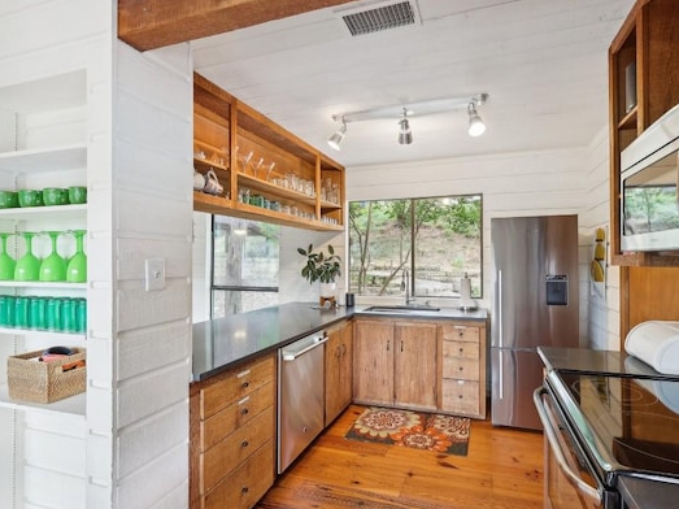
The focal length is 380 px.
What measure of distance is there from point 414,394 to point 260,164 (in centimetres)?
226

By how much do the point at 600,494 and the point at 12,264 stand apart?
7.11ft

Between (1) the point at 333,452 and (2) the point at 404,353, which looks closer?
(1) the point at 333,452

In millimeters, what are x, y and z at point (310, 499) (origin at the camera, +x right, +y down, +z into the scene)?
(-152, 1362, 2136)

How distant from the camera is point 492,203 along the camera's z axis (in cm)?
351

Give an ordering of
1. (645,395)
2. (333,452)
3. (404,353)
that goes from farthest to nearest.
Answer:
(404,353)
(333,452)
(645,395)

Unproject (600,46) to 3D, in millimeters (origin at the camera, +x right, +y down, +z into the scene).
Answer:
(1191, -950, 1650)

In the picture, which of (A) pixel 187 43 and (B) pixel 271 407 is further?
(B) pixel 271 407

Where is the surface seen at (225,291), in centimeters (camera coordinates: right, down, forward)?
(-136, 45, 474)

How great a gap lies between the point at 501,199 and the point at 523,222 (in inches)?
25.9

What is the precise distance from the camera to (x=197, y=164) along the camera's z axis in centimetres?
226

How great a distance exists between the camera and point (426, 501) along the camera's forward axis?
207 cm

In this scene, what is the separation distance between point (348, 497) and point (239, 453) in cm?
69

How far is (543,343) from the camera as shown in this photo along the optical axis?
2.85 m

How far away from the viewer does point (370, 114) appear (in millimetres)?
2484

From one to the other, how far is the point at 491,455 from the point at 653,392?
1.61m

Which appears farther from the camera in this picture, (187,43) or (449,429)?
(449,429)

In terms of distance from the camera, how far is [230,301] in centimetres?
473

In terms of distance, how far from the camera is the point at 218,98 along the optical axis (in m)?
2.23

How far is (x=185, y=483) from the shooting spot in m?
1.61

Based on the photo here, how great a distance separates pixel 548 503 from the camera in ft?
4.83

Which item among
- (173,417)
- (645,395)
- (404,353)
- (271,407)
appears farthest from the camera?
(404,353)

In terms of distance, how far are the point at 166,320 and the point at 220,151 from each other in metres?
1.23
